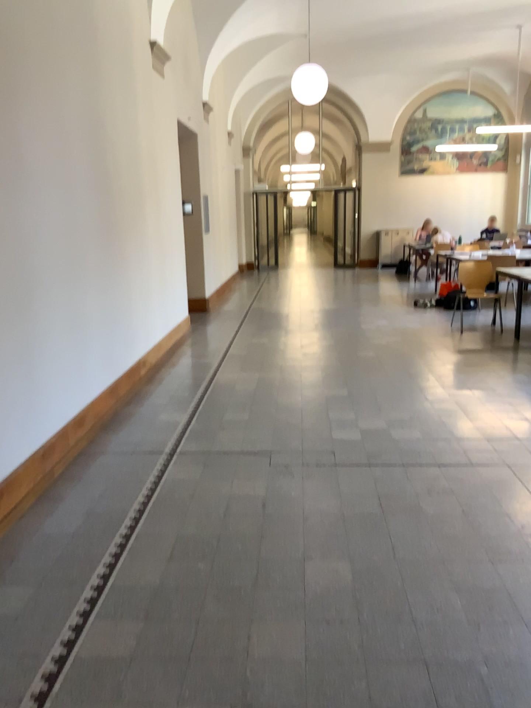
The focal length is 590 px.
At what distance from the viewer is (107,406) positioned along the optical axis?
4562 mm

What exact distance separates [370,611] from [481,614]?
0.41m

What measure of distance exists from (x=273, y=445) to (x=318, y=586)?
1544mm

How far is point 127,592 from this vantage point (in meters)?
2.41

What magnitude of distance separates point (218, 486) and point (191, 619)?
1.13 metres

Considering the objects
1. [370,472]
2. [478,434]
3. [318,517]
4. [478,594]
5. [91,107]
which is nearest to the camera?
[478,594]

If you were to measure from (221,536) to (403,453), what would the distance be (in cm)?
142

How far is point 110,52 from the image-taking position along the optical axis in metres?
4.73

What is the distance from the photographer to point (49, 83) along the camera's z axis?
11.7ft

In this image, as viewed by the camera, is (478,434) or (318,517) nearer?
(318,517)

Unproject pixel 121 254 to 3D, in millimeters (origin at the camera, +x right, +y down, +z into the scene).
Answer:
(-1196, -770, 4969)

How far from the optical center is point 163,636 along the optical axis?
214 centimetres

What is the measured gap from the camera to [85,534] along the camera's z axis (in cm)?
285

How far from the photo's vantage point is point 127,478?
11.4ft

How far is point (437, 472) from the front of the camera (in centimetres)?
342

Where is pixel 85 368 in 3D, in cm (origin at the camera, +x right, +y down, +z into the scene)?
(-124, 15, 410)

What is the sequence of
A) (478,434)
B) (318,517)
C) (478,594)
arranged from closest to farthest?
(478,594) < (318,517) < (478,434)

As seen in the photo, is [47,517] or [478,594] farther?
[47,517]

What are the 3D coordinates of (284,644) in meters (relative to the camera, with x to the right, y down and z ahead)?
(0.07, 1.05, 2.09)

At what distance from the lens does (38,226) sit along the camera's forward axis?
3369 mm

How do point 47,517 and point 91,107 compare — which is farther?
point 91,107

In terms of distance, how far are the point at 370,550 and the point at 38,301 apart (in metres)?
2.22

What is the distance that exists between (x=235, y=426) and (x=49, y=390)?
4.45 ft
